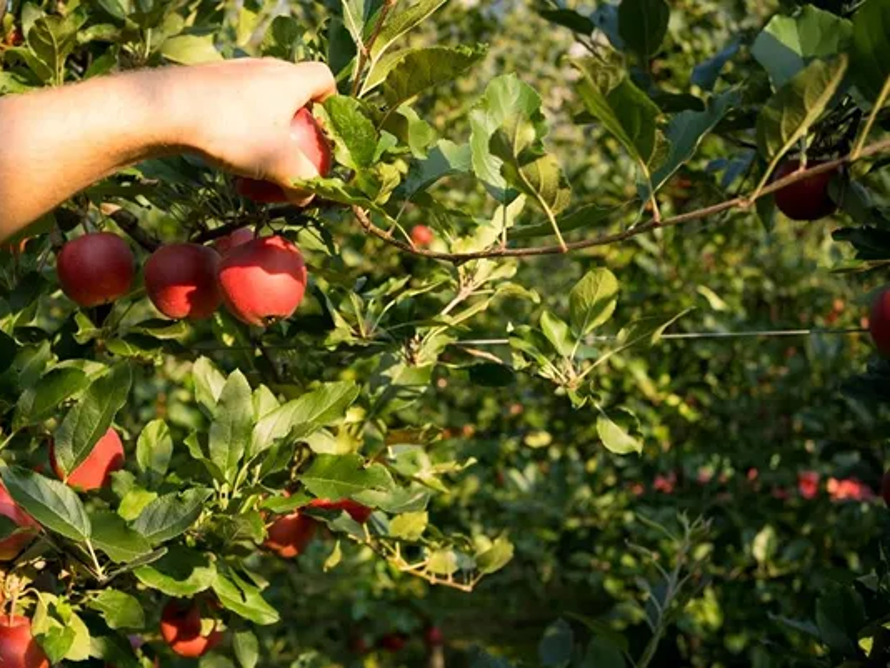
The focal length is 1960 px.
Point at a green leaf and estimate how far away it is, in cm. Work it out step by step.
Pixel: (90, 417)
Opposite edges: (59, 465), (127, 365)
Apparent span = √((127 − 59)² + (465 − 365)²) = 121 px
True span ≈ 7.9 cm
Depth = focal length × true span ÷ apparent span = 1960 × 7.9 ÷ 121 = 128.0 cm
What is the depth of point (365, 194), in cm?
112.8
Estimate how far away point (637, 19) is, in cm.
148.2
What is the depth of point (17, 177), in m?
1.075
